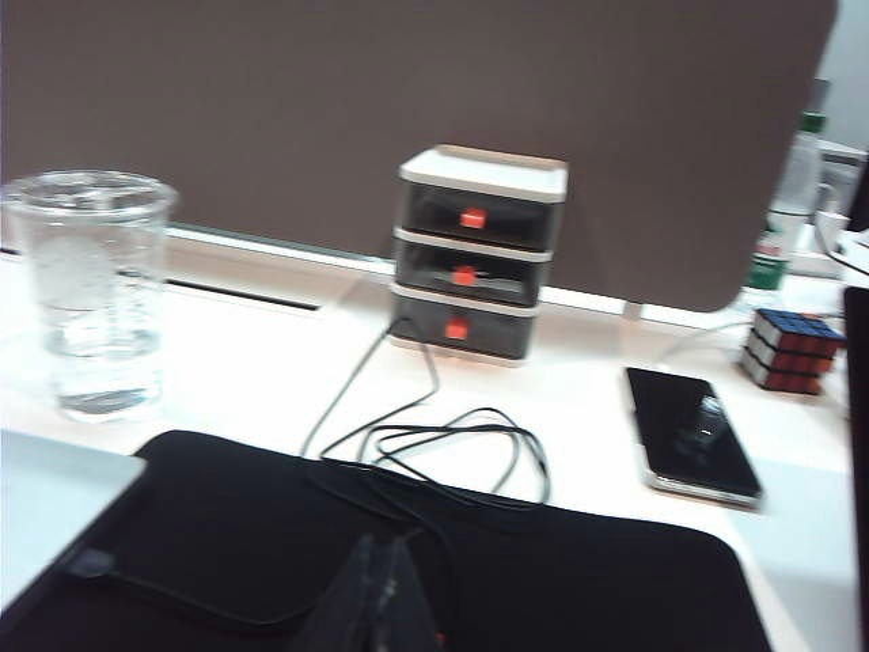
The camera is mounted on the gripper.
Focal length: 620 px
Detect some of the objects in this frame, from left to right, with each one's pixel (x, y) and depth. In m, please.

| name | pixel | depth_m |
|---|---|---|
| silver laptop | [50, 492] | 0.311 |
| clear glass of water | [91, 243] | 0.346 |
| black cable | [91, 564] | 0.281 |
| black desk mat | [246, 531] | 0.323 |
| small drawer organizer | [475, 231] | 0.500 |
| black cable | [528, 436] | 0.443 |
| black smartphone | [689, 442] | 0.445 |
| rubik's cube | [784, 351] | 0.538 |
| plastic bottle | [794, 201] | 0.725 |

